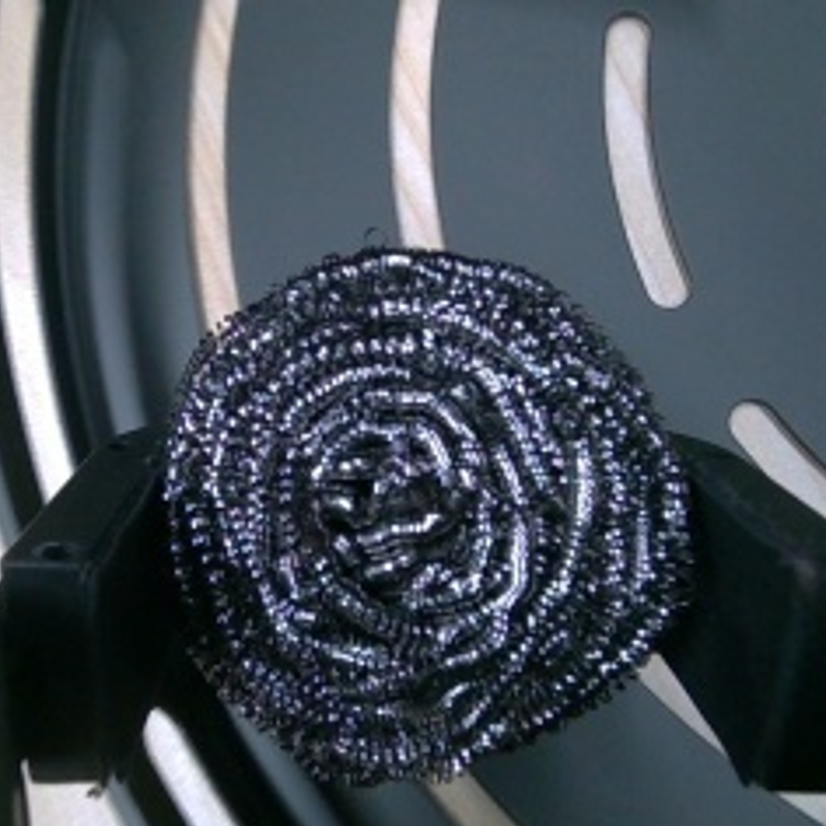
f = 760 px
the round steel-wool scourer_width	4.6 cm
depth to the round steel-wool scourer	6.4 cm
